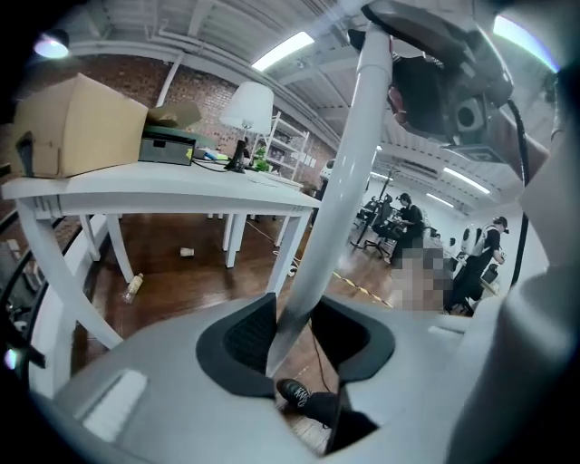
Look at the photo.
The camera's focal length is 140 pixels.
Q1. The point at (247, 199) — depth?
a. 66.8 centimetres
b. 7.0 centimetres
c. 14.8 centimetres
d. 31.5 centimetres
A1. d. 31.5 centimetres

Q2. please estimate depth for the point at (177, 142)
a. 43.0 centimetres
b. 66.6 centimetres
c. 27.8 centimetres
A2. c. 27.8 centimetres

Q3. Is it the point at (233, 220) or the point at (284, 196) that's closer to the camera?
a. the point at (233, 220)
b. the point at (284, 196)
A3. b. the point at (284, 196)

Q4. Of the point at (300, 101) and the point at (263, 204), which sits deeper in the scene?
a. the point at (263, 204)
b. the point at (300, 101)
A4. b. the point at (300, 101)

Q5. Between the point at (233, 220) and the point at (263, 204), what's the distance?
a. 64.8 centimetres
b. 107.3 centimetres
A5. a. 64.8 centimetres

